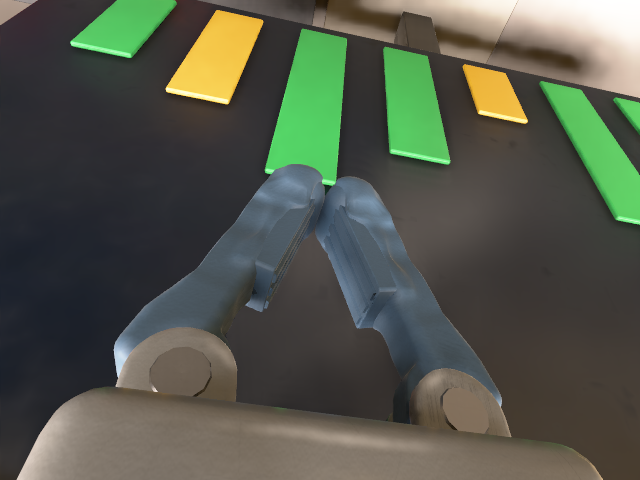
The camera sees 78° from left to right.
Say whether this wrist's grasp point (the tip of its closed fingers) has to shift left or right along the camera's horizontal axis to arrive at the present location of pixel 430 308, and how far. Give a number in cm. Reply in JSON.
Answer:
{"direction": "right", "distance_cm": 2.6}

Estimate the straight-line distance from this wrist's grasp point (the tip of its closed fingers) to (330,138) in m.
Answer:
0.226

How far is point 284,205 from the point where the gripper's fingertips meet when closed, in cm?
2.4

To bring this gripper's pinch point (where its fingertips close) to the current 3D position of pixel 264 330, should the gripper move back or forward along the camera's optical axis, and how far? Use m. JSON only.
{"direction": "forward", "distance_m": 0.099}

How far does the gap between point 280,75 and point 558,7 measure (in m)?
0.540

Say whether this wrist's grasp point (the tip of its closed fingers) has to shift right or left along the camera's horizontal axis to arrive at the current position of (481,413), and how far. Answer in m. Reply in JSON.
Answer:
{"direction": "right", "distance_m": 0.029}

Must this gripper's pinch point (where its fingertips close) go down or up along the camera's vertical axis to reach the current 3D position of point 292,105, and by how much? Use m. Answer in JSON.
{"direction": "up", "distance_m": 0.109}

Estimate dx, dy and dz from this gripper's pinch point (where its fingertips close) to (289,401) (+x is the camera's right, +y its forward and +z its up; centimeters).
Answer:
(-1.5, 7.7, -9.4)

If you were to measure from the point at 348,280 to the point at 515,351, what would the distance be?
186 mm

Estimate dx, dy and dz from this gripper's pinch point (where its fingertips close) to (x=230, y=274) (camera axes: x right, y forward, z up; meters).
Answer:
(-0.019, -0.040, -0.020)

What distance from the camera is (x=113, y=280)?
225 millimetres

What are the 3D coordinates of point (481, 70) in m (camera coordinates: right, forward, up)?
(0.195, 0.477, 0.205)

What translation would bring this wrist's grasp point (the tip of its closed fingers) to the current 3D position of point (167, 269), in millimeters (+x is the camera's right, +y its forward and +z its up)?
(-91, 113, -30)

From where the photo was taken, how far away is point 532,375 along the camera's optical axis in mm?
233

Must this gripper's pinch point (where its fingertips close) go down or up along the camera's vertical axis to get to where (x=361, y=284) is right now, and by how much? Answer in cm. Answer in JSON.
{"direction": "down", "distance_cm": 2.4}

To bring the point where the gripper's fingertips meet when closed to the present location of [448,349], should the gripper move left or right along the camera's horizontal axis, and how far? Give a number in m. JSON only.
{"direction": "right", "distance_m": 0.027}

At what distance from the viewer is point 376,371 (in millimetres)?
218

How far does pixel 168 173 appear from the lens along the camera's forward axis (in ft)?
0.938

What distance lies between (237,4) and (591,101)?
22.20 inches

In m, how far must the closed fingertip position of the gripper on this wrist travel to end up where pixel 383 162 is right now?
0.230
